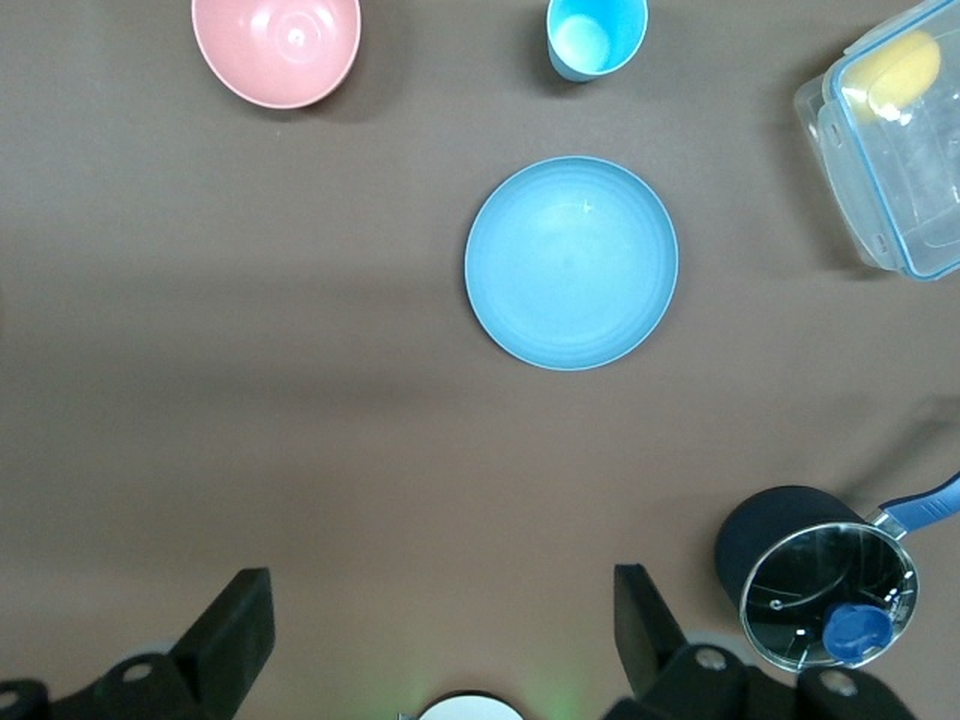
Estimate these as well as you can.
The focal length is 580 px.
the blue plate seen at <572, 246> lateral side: right
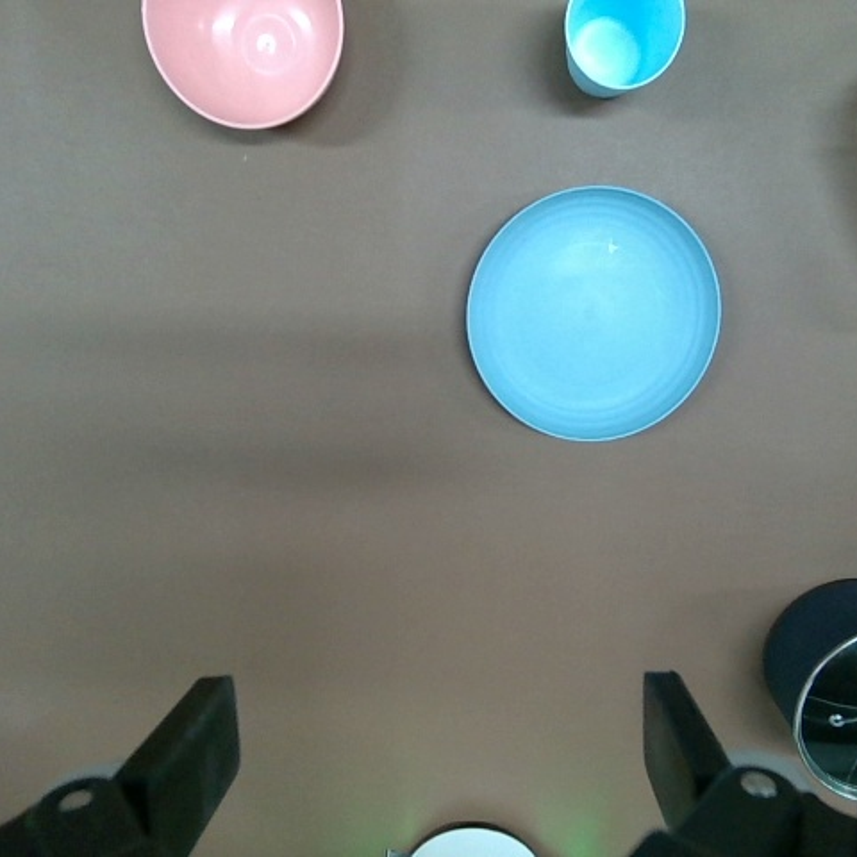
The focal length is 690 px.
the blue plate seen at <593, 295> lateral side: right
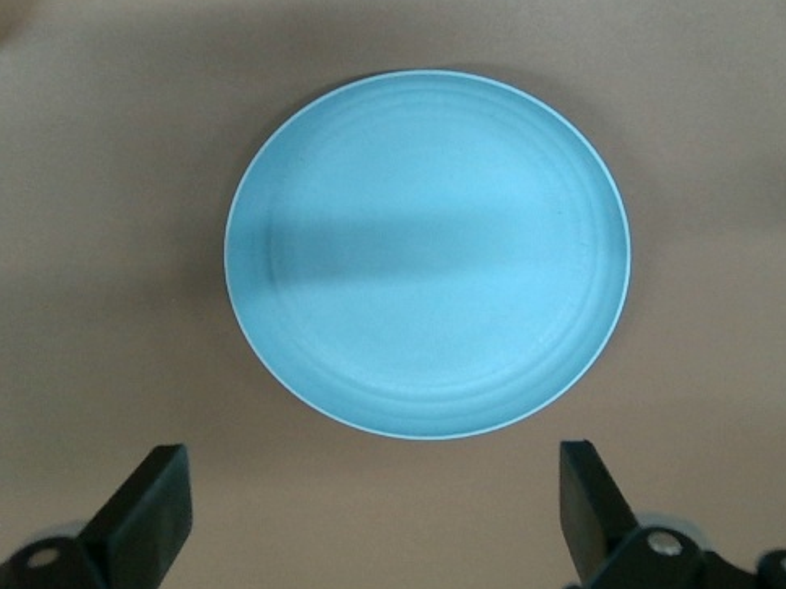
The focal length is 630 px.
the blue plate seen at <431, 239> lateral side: right
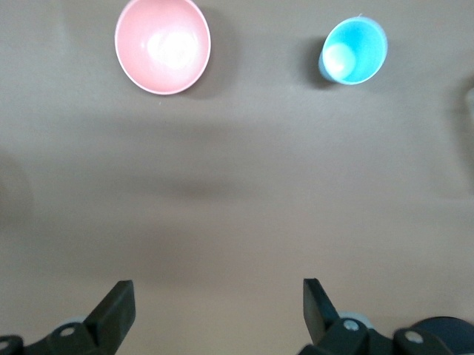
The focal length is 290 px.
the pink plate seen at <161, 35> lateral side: left
